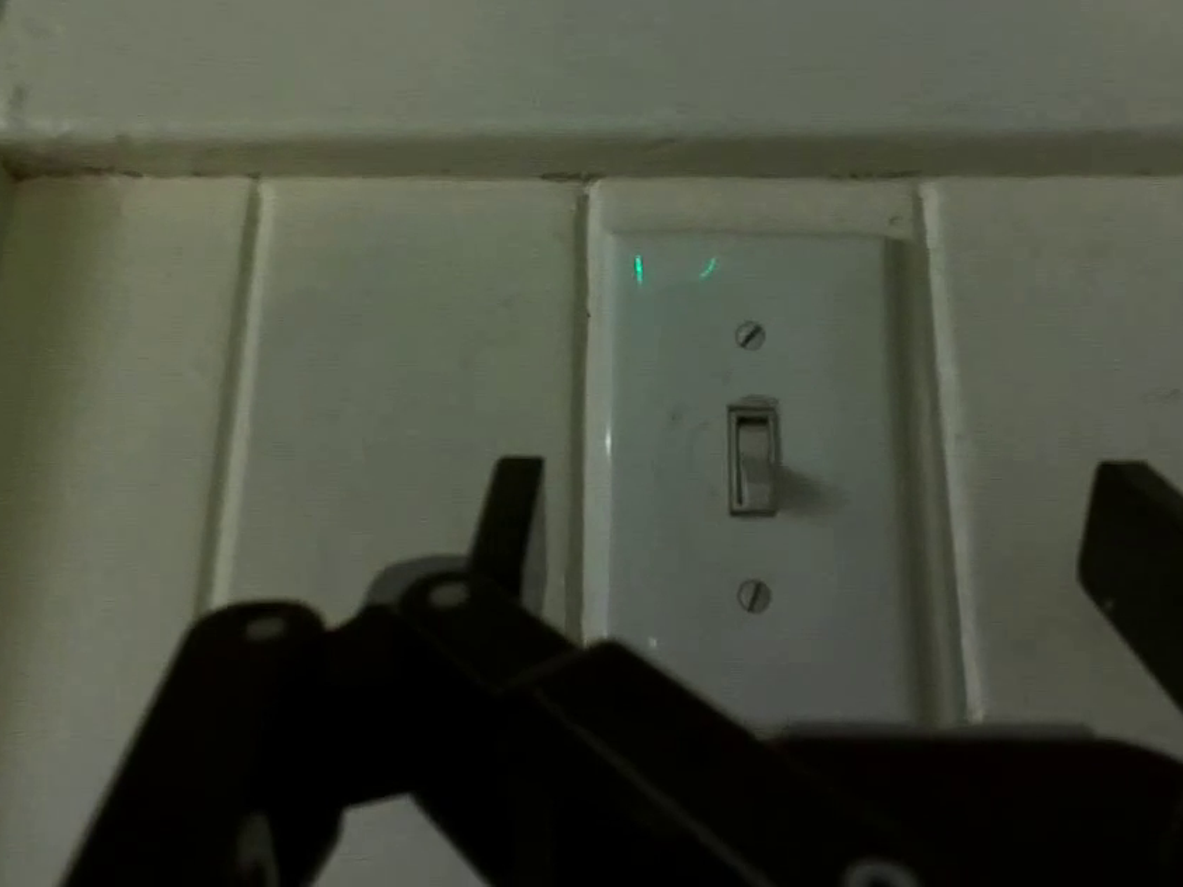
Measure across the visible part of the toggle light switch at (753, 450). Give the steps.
Actual size ~ 2.6 cm
Edge pixels: (753, 400), (755, 515)
Size in the image = sqrt((755 - 753)**2 + (515 - 400)**2) = 115 px
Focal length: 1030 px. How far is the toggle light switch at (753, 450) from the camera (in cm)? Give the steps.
Depth = focal length * actual size / size in the image = 1030 * 2.6 / 115 = 23.3 cm
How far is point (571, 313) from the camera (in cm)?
24.8
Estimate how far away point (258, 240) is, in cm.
25.4
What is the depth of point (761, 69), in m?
0.248
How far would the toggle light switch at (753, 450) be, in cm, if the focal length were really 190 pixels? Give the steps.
Depth = focal length * actual size / size in the image = 190 * 2.6 / 115 = 4.3 cm
